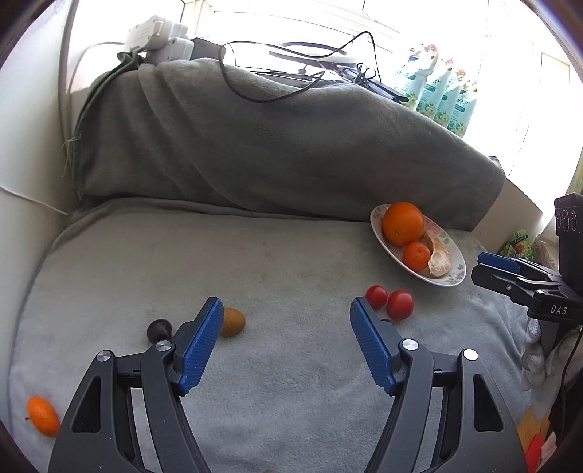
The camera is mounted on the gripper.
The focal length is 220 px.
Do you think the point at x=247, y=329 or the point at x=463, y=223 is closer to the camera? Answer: The point at x=247, y=329.
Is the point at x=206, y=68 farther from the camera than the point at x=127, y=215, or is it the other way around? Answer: The point at x=127, y=215.
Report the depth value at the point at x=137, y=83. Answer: Roughly 16.5 cm.
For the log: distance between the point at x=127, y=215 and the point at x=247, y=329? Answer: Roughly 23.0 cm.
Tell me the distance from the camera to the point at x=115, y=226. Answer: Roughly 23.4 cm.
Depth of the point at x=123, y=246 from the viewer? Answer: Roughly 21.6 cm.
